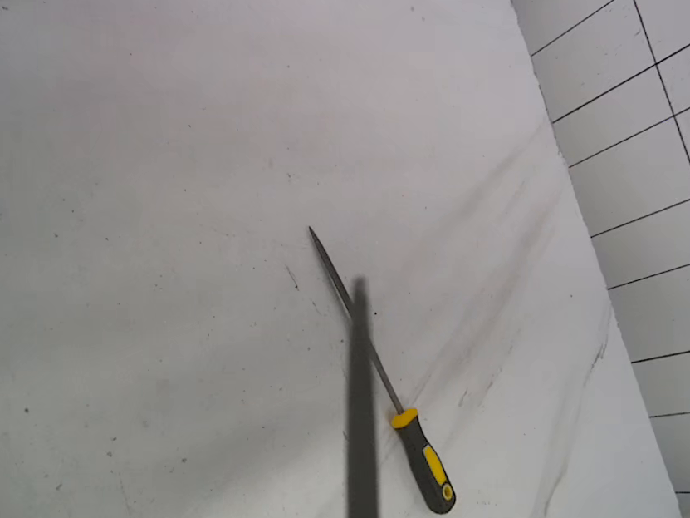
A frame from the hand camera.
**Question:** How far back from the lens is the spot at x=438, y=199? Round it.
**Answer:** 43 centimeters.

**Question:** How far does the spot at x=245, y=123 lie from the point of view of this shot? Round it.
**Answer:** 33 centimeters.

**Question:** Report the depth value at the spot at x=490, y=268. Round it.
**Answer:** 45 centimeters.

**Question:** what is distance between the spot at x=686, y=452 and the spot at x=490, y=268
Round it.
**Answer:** 32 centimeters.

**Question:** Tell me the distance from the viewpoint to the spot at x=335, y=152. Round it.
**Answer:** 37 centimeters.

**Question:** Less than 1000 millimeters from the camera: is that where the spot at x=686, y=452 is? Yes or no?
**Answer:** Yes.

